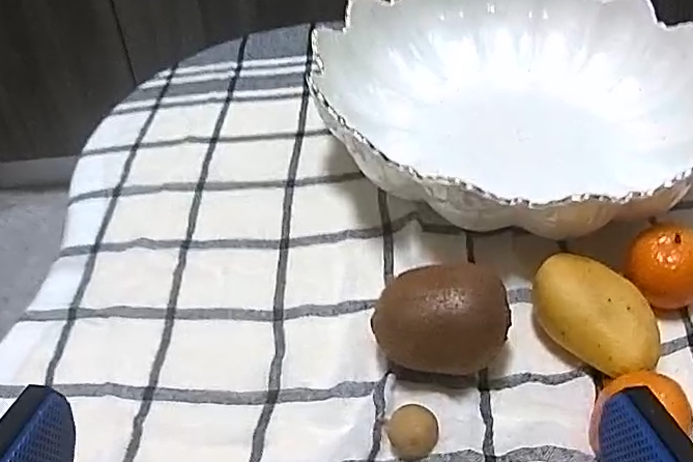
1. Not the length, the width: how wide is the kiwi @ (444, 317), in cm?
6.3 cm
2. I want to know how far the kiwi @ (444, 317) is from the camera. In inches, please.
10.8 in
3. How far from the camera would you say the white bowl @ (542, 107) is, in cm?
45.4 cm
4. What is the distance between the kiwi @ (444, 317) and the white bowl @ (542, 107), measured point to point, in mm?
242 mm
